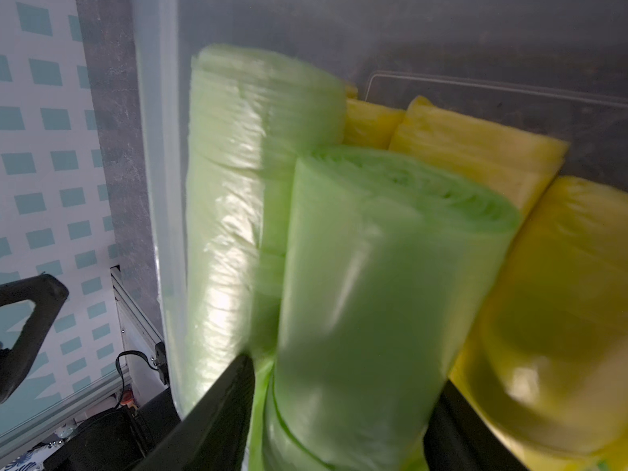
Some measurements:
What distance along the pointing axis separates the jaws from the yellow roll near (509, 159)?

Close to 1.2 centimeters.

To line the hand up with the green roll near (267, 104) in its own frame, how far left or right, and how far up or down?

Move the gripper 1.6 centimeters left and 8.2 centimeters up.

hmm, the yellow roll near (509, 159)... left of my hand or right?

Right.

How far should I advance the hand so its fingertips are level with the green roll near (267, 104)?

Roughly 0.9 centimeters.

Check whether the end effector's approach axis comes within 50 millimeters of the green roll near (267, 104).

Nope.

